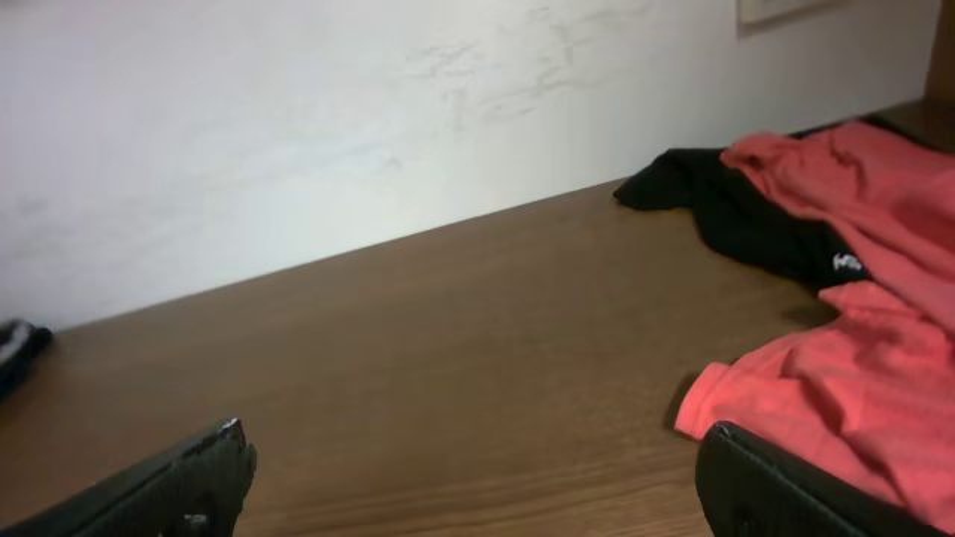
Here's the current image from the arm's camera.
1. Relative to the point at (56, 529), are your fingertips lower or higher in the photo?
higher
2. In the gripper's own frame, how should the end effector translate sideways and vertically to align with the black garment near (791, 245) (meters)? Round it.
0.24 meters to the right; 0.07 meters down
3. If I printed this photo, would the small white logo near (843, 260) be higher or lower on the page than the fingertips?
higher
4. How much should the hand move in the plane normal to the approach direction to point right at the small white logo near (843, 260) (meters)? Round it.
0.25 meters to the right; 0.06 meters down
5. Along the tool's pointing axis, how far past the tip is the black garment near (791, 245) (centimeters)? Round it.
27 centimeters
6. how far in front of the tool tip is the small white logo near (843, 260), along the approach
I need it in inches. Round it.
9 inches
